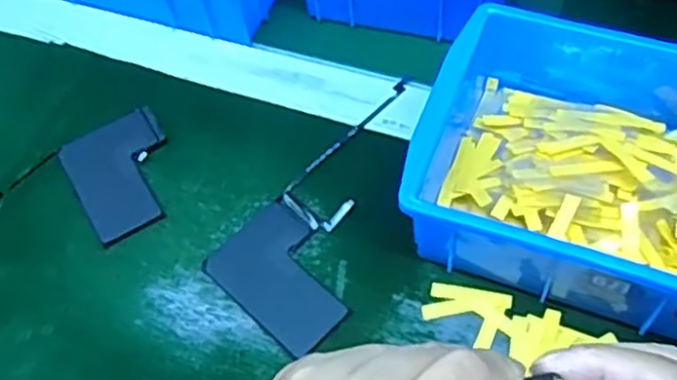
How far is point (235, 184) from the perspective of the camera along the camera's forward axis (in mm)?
411

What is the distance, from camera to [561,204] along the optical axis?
35.4cm

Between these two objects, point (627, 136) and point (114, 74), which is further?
point (114, 74)

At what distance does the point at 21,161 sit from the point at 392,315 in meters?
0.240

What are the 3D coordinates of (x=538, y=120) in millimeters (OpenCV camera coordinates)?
(107, -37, 386)

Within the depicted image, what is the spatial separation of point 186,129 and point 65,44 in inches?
4.77

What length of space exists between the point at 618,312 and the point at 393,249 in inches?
4.53

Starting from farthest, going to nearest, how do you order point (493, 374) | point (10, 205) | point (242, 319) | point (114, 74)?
point (114, 74), point (10, 205), point (242, 319), point (493, 374)

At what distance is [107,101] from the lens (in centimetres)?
44.4

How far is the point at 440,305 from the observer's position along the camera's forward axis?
362 mm

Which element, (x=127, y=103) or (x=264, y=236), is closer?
(x=264, y=236)

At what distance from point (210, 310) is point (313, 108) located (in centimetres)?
13.5

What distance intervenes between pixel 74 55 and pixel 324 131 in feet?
0.595

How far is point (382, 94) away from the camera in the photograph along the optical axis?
0.438 meters

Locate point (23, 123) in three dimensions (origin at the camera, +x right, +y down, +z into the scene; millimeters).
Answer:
(-193, -41, 442)

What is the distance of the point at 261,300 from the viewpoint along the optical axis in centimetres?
37.0

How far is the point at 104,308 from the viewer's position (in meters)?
0.374

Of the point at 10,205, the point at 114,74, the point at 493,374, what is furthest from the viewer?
the point at 114,74

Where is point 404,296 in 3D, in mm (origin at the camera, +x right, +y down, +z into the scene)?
(33, 54, 365)

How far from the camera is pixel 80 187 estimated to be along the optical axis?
408mm

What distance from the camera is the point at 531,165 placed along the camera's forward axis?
37.2 centimetres

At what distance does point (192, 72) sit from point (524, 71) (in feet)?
0.675

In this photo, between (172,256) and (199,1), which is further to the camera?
(199,1)
